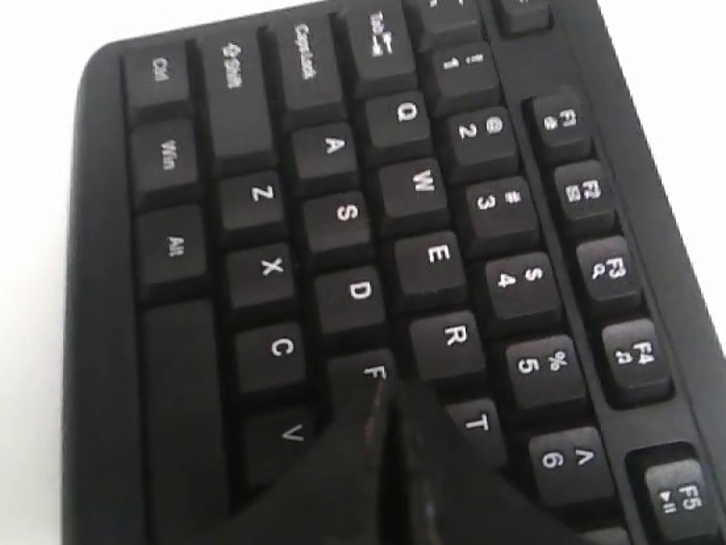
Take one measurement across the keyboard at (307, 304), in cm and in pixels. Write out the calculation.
True span ≈ 14.4 cm
Edge pixels: (67, 304), (702, 304)
Apparent span = 702 - 67 = 635 px
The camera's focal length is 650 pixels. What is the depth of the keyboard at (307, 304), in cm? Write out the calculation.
Depth = focal length × true span / apparent span = 650 × 14.4 / 635 = 14.7 cm
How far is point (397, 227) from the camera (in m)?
0.149
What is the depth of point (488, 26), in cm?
16.8
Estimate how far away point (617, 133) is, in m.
0.156
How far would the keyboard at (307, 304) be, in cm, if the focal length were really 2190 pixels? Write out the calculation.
Depth = focal length × true span / apparent span = 2190 × 14.4 / 635 = 49.7 cm
